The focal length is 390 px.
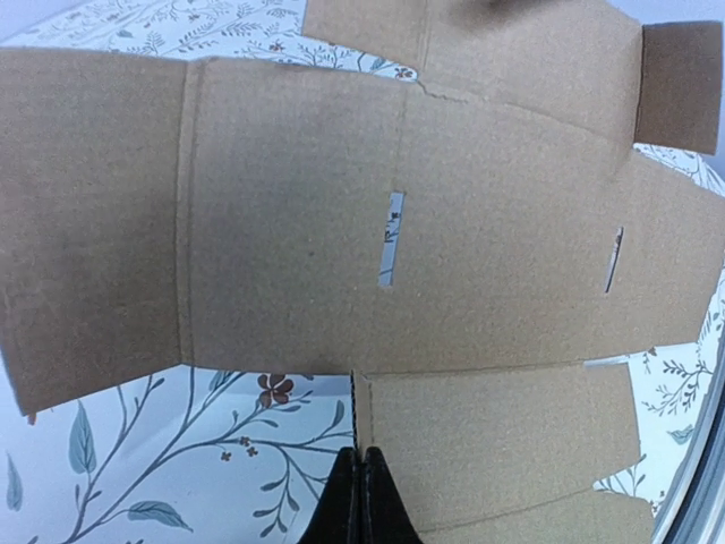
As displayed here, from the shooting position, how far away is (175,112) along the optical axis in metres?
0.100

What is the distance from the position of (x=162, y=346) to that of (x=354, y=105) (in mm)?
105

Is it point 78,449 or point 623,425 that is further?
point 623,425

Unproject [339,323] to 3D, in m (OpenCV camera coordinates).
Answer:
(-0.007, 0.021, 0.137)

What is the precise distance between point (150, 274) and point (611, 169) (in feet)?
0.580

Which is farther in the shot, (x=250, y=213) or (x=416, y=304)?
(x=416, y=304)

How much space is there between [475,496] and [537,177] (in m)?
0.124

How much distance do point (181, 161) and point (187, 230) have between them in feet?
0.073

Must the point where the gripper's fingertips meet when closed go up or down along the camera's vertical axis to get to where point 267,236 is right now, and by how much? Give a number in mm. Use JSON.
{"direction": "up", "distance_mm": 62}

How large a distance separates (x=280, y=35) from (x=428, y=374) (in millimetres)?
296

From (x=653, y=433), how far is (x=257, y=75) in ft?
0.812

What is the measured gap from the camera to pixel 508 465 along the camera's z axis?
13.7 cm

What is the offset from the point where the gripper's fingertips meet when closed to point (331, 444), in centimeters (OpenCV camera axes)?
(-1.1, 1.7, 4.7)

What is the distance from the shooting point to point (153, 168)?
0.102 m

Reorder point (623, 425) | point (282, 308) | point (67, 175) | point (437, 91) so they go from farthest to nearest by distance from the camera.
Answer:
point (623, 425) → point (282, 308) → point (437, 91) → point (67, 175)

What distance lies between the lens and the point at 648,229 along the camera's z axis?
0.146 m

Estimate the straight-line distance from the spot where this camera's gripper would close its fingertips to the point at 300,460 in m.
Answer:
0.053

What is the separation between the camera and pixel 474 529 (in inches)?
4.77

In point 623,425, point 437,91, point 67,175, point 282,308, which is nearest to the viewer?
point 67,175

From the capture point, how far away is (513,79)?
112 millimetres

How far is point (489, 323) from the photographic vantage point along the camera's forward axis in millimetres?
146

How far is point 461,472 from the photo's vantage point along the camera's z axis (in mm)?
133

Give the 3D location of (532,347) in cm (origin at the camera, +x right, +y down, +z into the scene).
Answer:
(7.6, 3.6, 15.6)

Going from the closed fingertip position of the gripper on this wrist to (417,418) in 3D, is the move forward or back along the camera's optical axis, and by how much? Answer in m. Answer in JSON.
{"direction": "forward", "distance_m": 0.049}

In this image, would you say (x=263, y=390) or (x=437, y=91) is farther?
(x=263, y=390)

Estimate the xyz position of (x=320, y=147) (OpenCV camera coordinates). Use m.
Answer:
(-0.012, -0.035, 0.112)

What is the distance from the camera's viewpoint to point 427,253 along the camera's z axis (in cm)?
13.1
